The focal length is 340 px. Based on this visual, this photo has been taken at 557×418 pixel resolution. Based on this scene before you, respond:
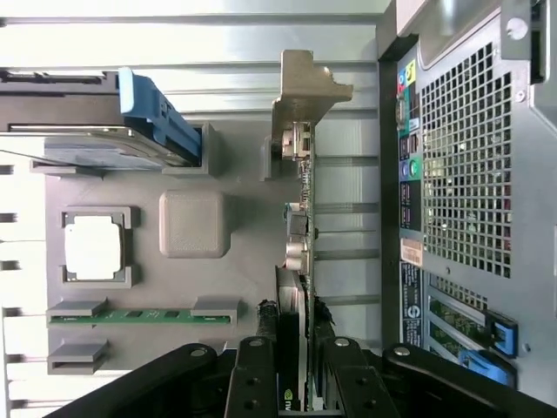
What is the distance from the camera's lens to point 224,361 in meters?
0.100

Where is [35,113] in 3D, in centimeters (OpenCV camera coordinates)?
(-9.3, -3.8, 13.0)

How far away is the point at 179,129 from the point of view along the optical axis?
0.622 ft

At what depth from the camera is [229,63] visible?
285 mm

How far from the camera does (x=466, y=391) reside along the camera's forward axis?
8.2 centimetres

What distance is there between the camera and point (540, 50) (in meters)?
0.138

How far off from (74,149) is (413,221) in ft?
0.722

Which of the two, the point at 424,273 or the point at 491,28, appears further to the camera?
the point at 424,273

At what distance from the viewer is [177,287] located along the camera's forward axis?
0.283 metres

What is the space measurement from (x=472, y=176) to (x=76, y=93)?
0.187m

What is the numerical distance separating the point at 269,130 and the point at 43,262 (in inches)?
8.62

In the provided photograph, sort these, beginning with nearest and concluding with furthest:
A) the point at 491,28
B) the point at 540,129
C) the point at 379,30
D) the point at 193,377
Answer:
the point at 193,377, the point at 540,129, the point at 491,28, the point at 379,30

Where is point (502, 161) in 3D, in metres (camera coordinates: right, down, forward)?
(0.102, -0.023, 0.154)

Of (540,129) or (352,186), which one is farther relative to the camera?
(352,186)

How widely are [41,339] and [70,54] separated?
24.1cm

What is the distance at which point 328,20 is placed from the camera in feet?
0.935

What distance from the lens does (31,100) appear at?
0.130 meters
